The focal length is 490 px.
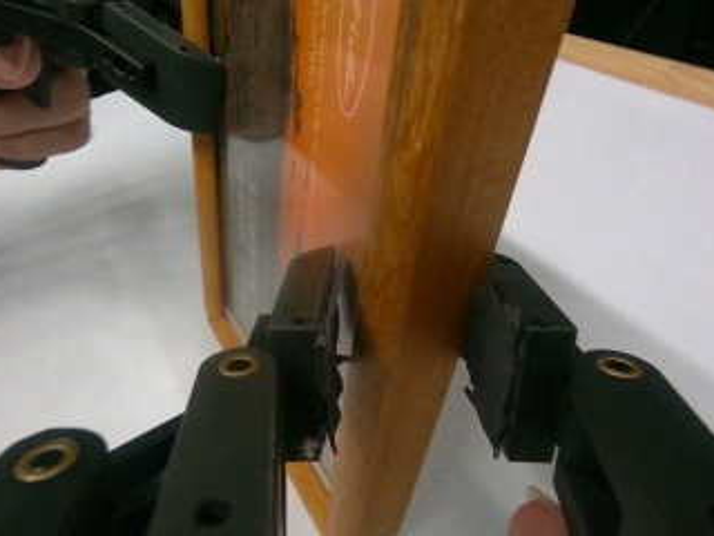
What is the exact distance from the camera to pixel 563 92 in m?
0.33

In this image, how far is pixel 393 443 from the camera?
95 mm

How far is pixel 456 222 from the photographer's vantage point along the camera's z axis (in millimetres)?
74

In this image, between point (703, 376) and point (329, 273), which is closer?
point (329, 273)

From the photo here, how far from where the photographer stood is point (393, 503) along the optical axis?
11.1 cm

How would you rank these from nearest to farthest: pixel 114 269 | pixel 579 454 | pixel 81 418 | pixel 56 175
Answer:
pixel 579 454
pixel 81 418
pixel 114 269
pixel 56 175

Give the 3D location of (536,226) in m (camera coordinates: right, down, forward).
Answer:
(0.088, -0.020, 0.239)

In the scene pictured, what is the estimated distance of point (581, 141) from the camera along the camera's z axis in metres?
0.28

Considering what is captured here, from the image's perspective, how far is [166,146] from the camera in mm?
360

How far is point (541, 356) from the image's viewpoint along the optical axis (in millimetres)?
72

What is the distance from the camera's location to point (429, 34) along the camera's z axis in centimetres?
6.1

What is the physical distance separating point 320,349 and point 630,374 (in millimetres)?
44

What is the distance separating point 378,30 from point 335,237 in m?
0.04

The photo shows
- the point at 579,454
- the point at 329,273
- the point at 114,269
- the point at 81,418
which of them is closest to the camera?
the point at 579,454

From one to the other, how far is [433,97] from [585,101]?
0.30 meters

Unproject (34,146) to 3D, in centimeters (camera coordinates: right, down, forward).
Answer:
(-13.7, -5.2, 20.3)

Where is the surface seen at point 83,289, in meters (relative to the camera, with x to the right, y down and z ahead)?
(-0.146, 0.011, 0.257)

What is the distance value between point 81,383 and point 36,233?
0.466 feet

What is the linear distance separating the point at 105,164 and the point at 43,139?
0.533ft

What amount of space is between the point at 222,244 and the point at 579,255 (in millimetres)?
158

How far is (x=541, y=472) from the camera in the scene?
15.8 cm

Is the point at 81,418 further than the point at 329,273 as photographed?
Yes
